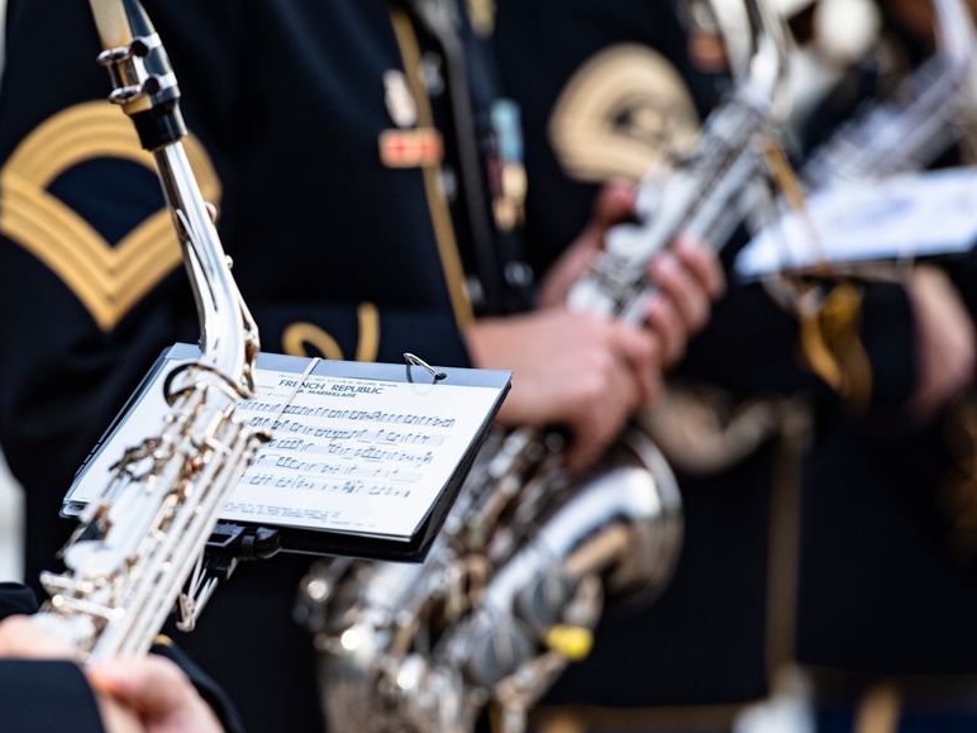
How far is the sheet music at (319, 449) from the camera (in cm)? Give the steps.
Edges: (60, 515), (509, 378)
Real size: about 21.9 cm
Apparent size = sqrt((509 - 60)^2 + (515 - 378)^2) = 469 px
Focal length: about 4660 px
Distance from the camera = focal length * real size / apparent size = 4660 * 21.9 / 469 = 217.6 cm
